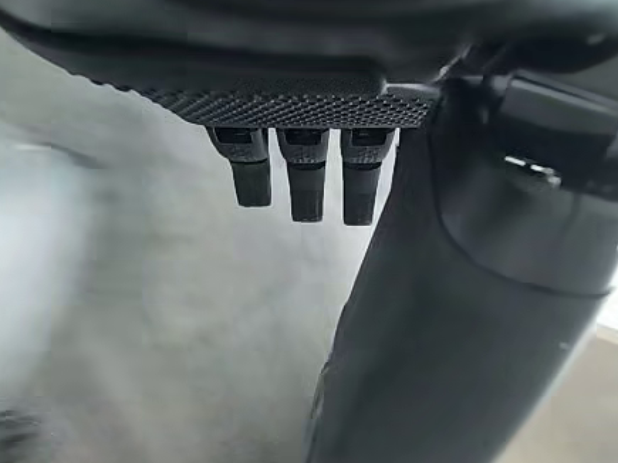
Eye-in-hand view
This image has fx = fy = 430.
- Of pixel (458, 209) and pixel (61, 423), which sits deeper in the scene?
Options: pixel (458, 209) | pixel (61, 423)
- pixel (61, 423)
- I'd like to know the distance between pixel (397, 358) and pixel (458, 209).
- 3cm
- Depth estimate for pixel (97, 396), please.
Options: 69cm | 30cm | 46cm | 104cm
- 69cm
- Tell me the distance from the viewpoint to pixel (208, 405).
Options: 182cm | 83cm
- 83cm
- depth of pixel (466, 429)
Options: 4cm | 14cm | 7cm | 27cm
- 7cm
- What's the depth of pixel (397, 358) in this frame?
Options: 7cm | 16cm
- 7cm
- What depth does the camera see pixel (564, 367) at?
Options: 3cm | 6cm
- 6cm
